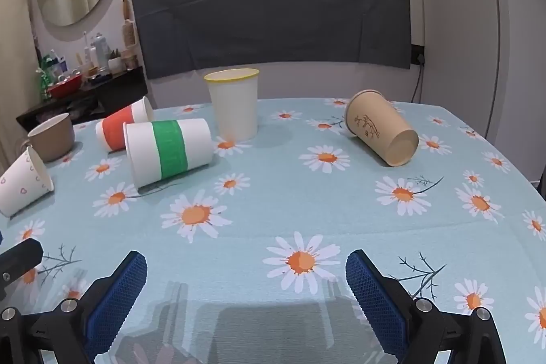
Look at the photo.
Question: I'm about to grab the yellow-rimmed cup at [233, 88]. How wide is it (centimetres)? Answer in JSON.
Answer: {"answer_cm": 5.7}

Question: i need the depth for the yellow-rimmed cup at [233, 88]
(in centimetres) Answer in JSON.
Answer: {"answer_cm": 28.4}

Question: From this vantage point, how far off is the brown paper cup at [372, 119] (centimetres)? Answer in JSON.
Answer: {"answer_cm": 25.0}

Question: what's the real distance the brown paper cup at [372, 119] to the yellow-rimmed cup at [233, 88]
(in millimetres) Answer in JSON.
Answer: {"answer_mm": 168}

